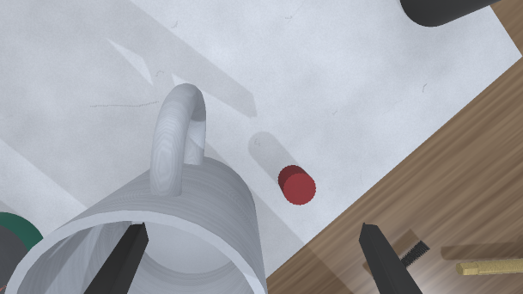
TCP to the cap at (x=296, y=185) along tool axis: 4 centimetres
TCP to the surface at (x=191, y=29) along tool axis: 9 centimetres
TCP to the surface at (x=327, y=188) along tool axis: 6 centimetres
